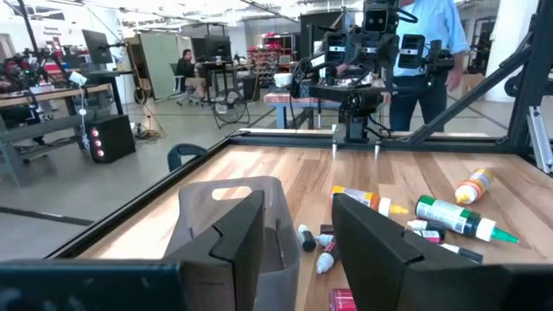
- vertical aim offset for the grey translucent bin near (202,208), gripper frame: 15.0 cm down.
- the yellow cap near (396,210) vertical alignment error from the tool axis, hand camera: 17.1 cm down.
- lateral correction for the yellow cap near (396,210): Right.
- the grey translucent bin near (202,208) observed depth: 40.1 cm.
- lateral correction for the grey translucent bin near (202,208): Left.
